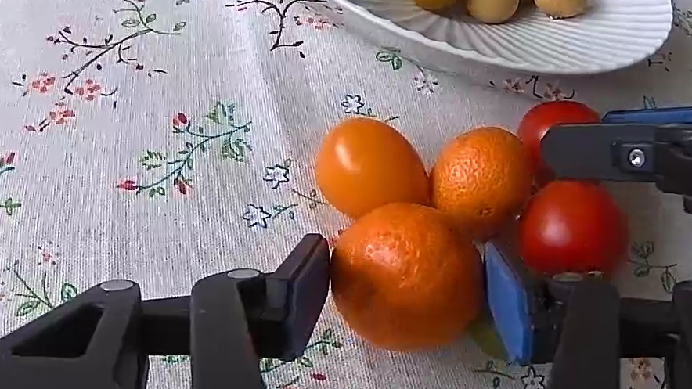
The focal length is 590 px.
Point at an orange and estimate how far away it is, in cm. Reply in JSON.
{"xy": [407, 274], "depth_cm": 13.8}
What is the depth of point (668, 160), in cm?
13.9
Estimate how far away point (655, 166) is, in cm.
14.8
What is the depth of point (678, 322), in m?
0.084
